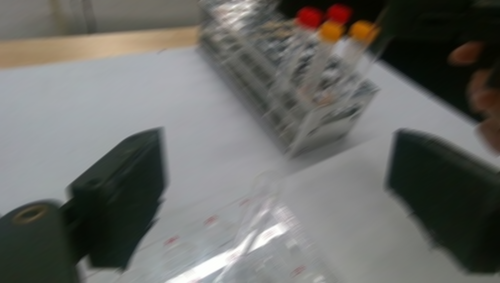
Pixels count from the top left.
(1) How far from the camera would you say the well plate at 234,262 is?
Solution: approx. 13.9 centimetres
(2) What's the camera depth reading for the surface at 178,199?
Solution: approx. 23.4 centimetres
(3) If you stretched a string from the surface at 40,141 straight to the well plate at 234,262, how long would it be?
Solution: approx. 22.0 centimetres
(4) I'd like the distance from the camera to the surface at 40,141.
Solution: approx. 24.3 centimetres
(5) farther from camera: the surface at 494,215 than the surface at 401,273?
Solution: no
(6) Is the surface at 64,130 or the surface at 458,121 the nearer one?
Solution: the surface at 64,130
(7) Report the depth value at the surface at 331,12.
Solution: approx. 27.0 centimetres
